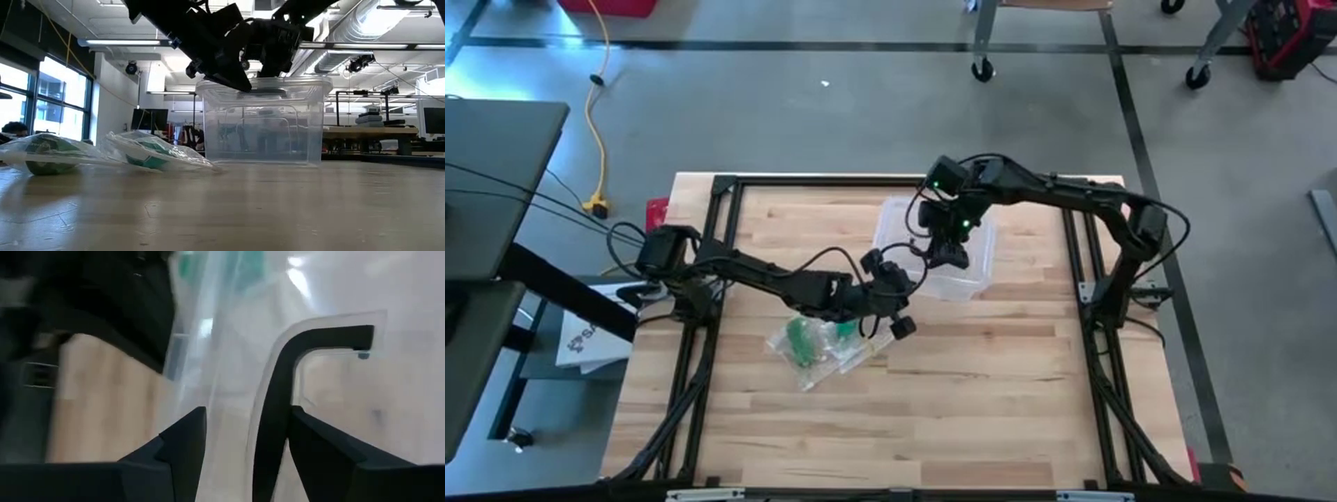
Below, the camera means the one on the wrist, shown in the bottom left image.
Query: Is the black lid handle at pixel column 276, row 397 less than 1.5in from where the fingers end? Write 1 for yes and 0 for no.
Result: 1
